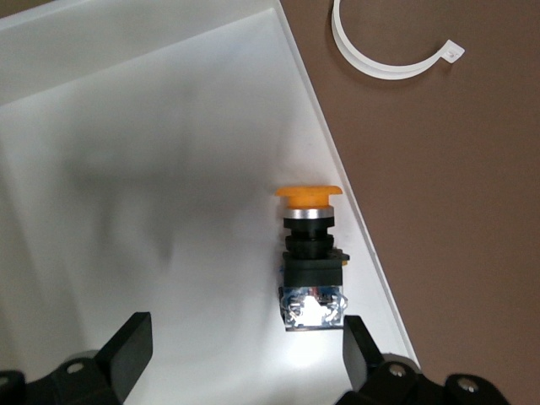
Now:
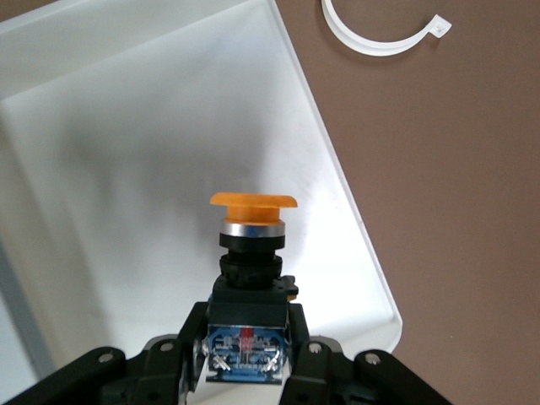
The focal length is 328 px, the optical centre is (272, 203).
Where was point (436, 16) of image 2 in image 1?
[449, 41]
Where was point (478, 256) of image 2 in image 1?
[495, 289]
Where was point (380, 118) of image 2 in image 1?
[390, 142]
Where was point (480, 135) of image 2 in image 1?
[495, 162]
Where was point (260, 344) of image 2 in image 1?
moved
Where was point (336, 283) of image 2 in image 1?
hidden
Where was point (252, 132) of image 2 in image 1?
[258, 151]
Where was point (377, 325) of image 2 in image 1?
hidden
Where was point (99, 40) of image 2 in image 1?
[98, 49]
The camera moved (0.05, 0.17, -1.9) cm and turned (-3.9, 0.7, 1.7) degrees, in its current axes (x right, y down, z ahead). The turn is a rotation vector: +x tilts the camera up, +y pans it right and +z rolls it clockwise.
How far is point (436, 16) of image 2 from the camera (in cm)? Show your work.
Same point in image 1: (449, 41)
Lens distortion: small
With the camera's turn undone = (449, 41) rotated by (3.9, -0.7, -1.7) degrees = (445, 8)
Parallax in x = 445 - 436 = 9 px, too small to triangulate
Estimated depth ≈ 41.2 cm
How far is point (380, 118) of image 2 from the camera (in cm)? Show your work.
Same point in image 1: (390, 142)
Lens distortion: small
With the camera's turn undone = (390, 142) rotated by (3.9, -0.7, -1.7) degrees = (385, 115)
Parallax in x = 385 - 380 = 5 px, too small to triangulate
Estimated depth ≈ 43.6 cm
